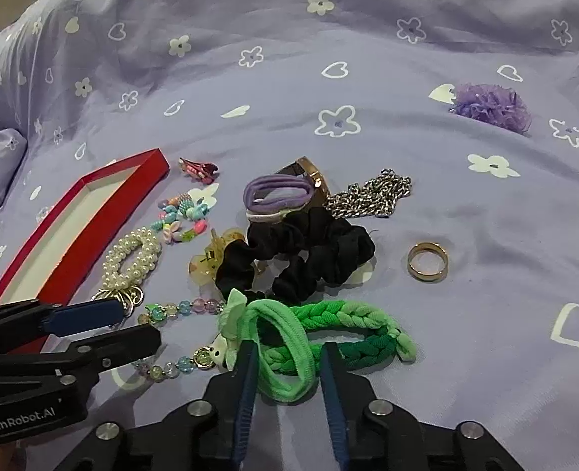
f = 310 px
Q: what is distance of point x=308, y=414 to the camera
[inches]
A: Close to 4.5 in.
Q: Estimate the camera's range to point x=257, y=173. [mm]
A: Close to 259 mm.
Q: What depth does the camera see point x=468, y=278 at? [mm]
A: The depth is 142 mm.
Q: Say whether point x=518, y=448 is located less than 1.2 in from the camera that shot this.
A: nope
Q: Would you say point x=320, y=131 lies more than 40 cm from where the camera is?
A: nope
